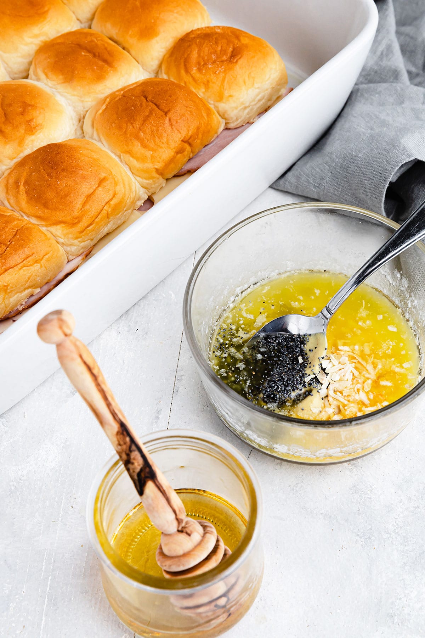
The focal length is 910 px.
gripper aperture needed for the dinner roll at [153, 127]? 6.5 centimetres
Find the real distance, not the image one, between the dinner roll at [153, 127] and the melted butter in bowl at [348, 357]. 17.2 centimetres
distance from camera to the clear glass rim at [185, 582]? 35.3 centimetres
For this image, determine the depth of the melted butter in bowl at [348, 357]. 45.6 centimetres
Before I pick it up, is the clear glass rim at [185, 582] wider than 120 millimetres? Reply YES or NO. NO
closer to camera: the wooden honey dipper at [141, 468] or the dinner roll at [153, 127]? The wooden honey dipper
